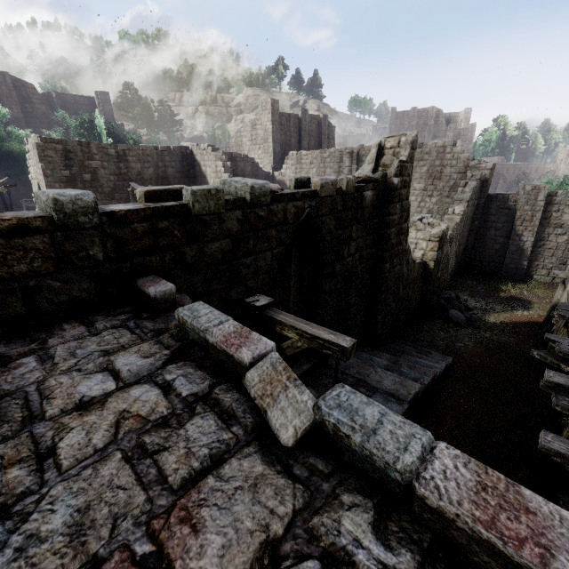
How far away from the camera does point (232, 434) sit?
1688mm

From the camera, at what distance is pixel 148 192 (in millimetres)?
3777

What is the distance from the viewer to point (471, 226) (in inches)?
783

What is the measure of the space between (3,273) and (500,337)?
15741 millimetres

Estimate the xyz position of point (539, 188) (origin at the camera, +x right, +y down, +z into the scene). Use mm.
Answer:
(16242, -6094, 18141)

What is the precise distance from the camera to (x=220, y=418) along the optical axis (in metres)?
1.80

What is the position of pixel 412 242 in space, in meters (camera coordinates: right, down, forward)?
(6.07, -2.00, 13.45)

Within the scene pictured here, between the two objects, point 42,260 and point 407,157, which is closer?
point 42,260

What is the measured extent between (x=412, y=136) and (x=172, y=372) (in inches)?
362

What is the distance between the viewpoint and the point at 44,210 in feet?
9.68

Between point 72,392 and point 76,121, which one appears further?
point 76,121

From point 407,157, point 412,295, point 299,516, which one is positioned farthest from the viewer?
point 412,295

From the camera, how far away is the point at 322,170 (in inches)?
1053

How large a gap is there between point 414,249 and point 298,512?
13898mm

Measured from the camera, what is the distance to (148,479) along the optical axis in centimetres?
144

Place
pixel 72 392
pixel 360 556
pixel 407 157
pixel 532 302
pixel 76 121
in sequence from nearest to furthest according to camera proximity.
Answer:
pixel 360 556, pixel 72 392, pixel 407 157, pixel 532 302, pixel 76 121

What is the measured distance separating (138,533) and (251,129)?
3539cm

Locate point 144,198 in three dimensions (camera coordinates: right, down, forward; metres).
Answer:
(-1.87, -1.14, 3.79)

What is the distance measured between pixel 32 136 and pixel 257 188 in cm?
2155

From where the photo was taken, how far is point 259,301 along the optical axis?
3721 millimetres

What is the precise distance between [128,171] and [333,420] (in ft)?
79.5

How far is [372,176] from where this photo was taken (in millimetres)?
7645

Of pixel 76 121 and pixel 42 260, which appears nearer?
pixel 42 260
